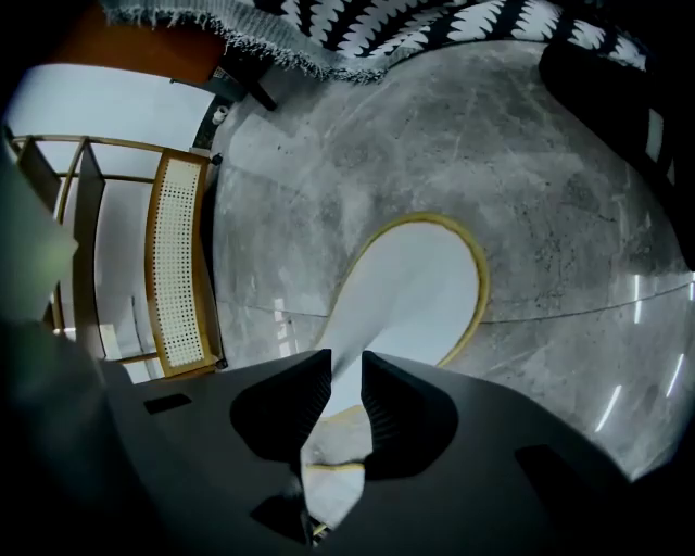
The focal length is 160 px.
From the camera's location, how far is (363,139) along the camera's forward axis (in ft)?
0.473

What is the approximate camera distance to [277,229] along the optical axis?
0.728ft

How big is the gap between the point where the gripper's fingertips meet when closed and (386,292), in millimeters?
65

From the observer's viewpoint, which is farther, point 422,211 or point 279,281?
point 279,281

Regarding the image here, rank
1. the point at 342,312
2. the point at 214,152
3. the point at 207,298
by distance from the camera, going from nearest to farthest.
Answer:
the point at 342,312 → the point at 207,298 → the point at 214,152

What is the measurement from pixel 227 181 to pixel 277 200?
0.300m

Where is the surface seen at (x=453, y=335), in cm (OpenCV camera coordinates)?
(8.3, 4.9, 11.3)

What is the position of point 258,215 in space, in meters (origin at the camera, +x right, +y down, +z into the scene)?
(-0.151, -0.099, 0.251)

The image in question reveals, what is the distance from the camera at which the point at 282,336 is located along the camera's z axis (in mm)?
227

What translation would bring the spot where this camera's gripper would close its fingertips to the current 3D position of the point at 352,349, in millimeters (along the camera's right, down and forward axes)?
(11, 26, 56)

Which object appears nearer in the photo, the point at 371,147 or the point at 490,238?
the point at 490,238

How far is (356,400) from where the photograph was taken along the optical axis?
0.533ft

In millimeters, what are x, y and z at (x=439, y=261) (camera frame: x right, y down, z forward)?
(70, -10, 118)

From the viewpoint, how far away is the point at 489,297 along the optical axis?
0.325 feet

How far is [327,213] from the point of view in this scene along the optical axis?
0.566ft

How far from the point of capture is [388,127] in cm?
12.9

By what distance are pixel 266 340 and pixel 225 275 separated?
0.221 m

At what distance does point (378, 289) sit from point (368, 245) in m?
0.041

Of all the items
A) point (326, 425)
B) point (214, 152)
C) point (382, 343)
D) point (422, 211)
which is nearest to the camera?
point (422, 211)

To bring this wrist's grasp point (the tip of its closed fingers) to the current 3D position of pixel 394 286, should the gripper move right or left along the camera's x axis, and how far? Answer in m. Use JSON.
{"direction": "right", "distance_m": 0.047}

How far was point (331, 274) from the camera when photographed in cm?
17.3

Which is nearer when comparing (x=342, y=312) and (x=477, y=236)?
(x=477, y=236)

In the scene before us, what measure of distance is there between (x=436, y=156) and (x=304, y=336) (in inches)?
9.35

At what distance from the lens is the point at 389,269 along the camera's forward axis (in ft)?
0.458

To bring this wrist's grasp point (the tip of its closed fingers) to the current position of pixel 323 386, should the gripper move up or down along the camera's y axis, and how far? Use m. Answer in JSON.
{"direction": "down", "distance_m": 0.020}

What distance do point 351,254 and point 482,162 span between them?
14.0 cm

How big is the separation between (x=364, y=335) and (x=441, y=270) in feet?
0.302
